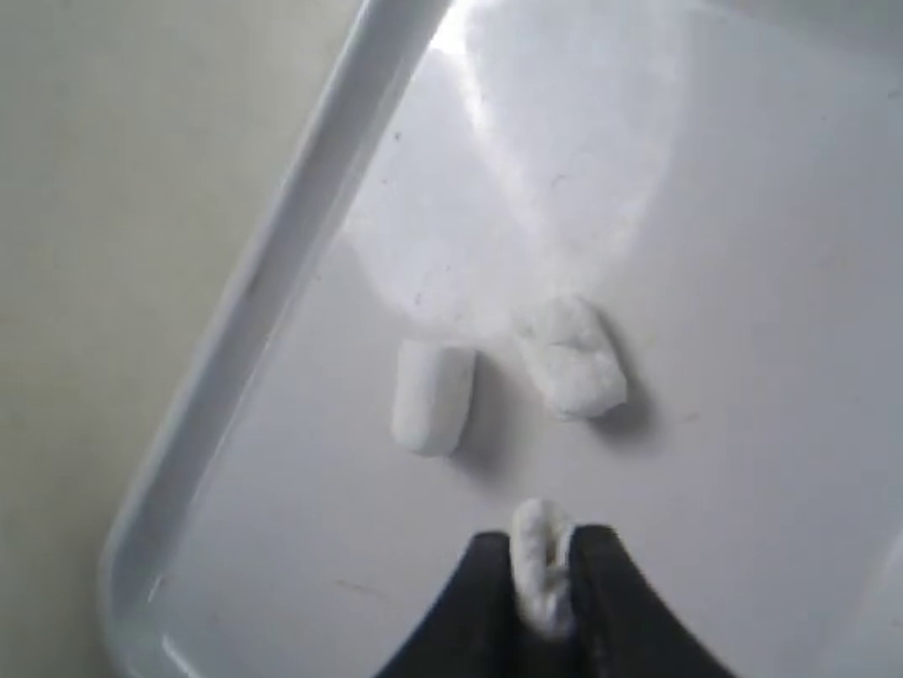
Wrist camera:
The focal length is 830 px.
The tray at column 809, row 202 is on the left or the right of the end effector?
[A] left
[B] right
B
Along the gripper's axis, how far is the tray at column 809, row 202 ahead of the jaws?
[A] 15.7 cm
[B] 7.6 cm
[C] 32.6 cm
B
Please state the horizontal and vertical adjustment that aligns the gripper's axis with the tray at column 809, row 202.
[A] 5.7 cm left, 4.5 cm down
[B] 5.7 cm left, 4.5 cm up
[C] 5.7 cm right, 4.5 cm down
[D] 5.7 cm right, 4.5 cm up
D
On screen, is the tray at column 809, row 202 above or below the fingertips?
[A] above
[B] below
A
